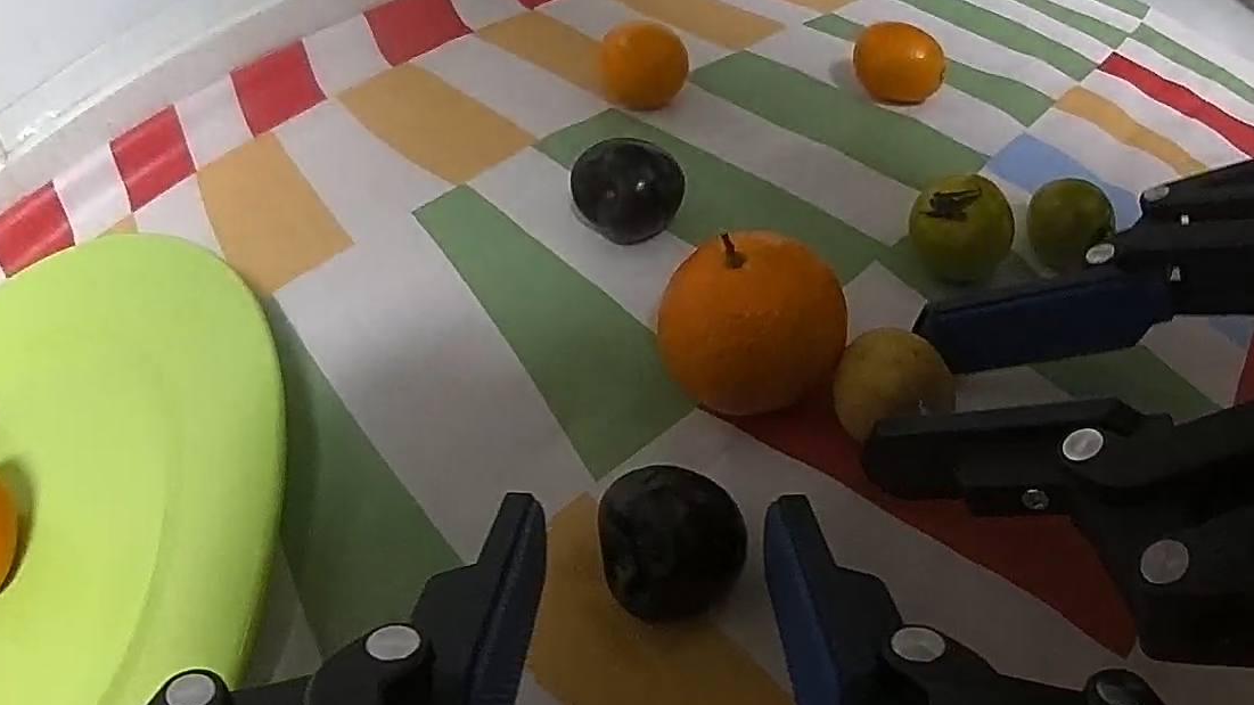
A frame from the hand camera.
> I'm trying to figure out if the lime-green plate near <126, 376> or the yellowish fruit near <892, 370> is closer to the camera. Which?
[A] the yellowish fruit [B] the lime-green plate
A
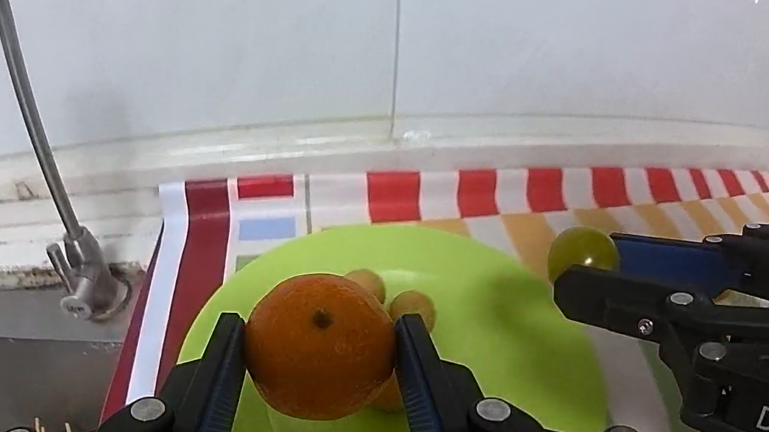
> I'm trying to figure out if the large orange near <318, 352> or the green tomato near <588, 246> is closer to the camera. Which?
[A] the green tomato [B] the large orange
B
